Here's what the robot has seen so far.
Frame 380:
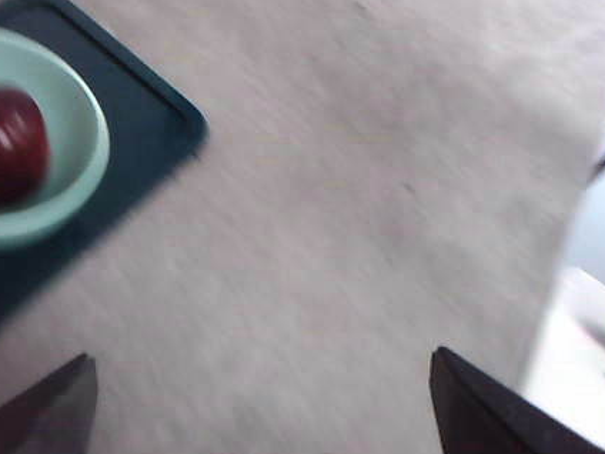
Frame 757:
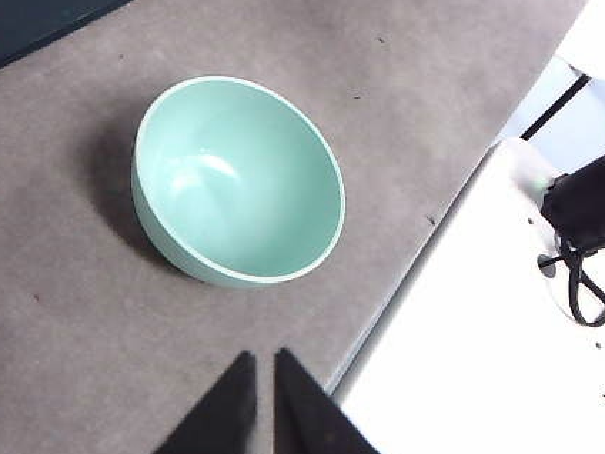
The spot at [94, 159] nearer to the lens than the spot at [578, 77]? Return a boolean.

True

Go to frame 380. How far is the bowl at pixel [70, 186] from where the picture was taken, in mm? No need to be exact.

Approx. 340 millimeters.

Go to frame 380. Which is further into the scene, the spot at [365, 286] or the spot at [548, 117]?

The spot at [548, 117].

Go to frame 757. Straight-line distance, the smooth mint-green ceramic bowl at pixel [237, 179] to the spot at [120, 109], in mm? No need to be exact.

Approx. 81 millimeters.

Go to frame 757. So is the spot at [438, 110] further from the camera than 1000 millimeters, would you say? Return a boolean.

False

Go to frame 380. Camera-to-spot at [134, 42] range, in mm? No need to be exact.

Approx. 463 millimeters.

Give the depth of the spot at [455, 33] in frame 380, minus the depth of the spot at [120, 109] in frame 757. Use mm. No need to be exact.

263 millimeters.

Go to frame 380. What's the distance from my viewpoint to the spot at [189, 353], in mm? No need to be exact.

Approx. 357 millimeters.

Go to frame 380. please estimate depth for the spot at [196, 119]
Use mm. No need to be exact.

Approx. 438 millimeters.

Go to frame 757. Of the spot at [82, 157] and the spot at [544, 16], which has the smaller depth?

The spot at [82, 157].

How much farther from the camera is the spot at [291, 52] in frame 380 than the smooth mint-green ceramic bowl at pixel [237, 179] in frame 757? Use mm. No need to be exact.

131 millimeters.

